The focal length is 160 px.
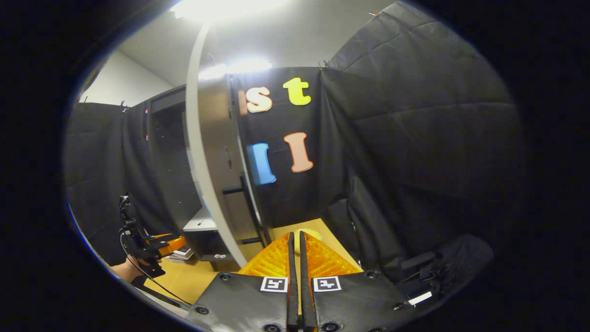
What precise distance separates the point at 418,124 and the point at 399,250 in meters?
0.788

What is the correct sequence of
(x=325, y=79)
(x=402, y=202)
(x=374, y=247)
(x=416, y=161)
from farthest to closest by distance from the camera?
(x=325, y=79) → (x=374, y=247) → (x=402, y=202) → (x=416, y=161)

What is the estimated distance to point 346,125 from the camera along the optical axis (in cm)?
95.5

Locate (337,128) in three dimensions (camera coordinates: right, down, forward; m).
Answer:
(0.310, -0.314, 1.077)

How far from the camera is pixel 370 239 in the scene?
2.936 ft

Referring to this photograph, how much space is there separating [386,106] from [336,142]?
0.563 meters

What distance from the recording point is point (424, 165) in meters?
0.428

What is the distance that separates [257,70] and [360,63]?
2.521 feet

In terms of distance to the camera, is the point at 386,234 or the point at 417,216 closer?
the point at 417,216

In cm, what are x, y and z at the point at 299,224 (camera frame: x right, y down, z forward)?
(3.1, 46.7, 102.0)

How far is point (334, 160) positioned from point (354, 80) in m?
0.650

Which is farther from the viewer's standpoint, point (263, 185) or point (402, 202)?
point (263, 185)

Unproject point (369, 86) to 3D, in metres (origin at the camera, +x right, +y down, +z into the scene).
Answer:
(0.367, -0.441, 0.605)

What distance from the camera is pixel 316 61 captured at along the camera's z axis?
1.070m

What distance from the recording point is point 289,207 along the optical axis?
110.0 cm

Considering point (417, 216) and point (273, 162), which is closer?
point (417, 216)

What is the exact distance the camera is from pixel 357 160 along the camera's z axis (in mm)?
958

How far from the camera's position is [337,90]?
91.3 cm

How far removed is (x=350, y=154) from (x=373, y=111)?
1.397 feet

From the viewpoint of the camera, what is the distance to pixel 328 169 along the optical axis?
113.5 centimetres

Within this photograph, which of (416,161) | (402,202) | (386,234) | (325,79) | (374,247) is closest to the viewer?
(416,161)

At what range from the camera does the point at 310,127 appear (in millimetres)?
1103

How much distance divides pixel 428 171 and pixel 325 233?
2.193 ft
